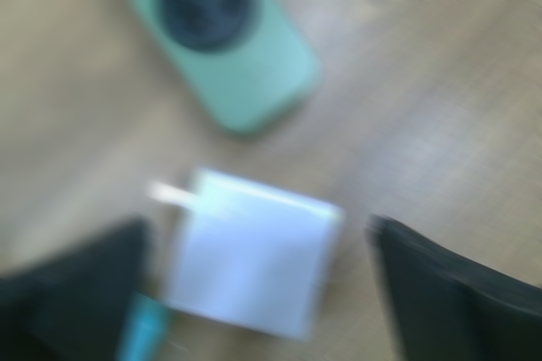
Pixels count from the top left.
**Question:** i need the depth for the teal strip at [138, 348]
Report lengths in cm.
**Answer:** 15.0 cm

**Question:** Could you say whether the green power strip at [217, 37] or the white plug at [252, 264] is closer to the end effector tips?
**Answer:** the white plug

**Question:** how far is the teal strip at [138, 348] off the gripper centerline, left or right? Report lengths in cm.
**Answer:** 4.5 cm to the left

